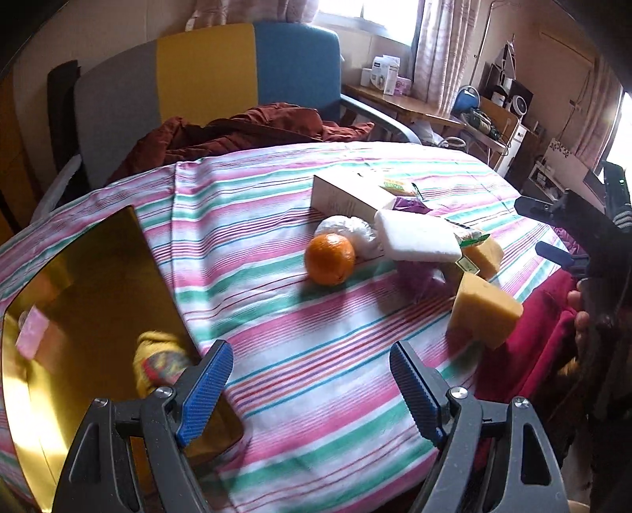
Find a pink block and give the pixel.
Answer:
(31, 336)

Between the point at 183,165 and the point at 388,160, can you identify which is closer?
the point at 183,165

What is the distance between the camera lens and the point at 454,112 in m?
1.32

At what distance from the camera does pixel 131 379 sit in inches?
6.46

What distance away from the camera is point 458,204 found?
15.74 inches

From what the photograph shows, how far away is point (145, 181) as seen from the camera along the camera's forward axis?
0.34m

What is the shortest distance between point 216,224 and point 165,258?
0.08 metres

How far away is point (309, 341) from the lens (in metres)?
0.21

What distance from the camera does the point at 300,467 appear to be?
0.464ft

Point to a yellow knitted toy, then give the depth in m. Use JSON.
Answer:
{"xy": [158, 355], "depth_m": 0.132}

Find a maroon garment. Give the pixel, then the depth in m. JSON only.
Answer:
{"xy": [252, 126], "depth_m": 0.480}

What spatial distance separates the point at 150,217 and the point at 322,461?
0.36 m

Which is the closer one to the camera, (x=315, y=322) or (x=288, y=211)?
(x=315, y=322)

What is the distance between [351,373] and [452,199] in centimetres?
39.8

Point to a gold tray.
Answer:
(90, 284)

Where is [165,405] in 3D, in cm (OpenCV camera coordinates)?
(-4.9, 4.4, 6.3)

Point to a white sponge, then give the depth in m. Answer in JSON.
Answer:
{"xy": [415, 237], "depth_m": 0.233}

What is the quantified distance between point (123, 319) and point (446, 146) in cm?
145.3

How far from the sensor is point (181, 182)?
34.6cm

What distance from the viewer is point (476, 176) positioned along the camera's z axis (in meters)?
0.52

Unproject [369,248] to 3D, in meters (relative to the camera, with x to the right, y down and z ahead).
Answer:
(0.062, -0.030, 0.254)

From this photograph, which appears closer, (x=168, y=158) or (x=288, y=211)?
(x=288, y=211)
